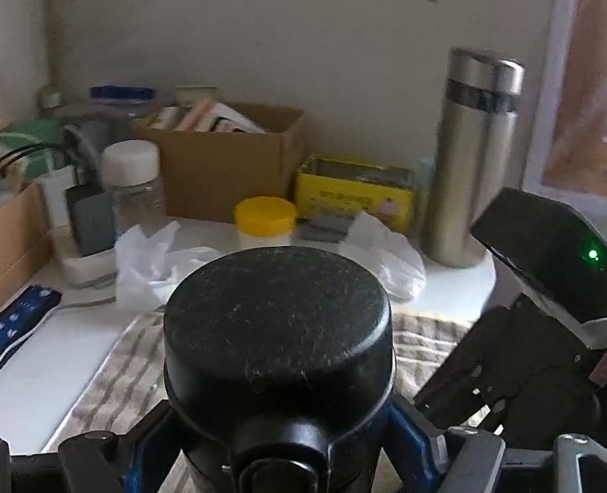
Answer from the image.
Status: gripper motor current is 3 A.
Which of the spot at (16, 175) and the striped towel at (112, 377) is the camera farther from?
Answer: spot at (16, 175)
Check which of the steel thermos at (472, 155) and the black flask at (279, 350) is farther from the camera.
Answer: steel thermos
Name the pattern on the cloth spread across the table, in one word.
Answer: Striped
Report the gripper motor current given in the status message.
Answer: The gripper motor current is 3 A.
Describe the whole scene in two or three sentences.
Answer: A black-lidded container sits between the gripper's jaws in front of a cluttered white table. Behind it are a patterned cloth, crumpled white plastic, a yellow-lidded jar, boxes and a tall silver thermos against a plain wall. Part of a black mechanical device with a small green light is visible on the right.
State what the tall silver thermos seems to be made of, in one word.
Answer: Metal
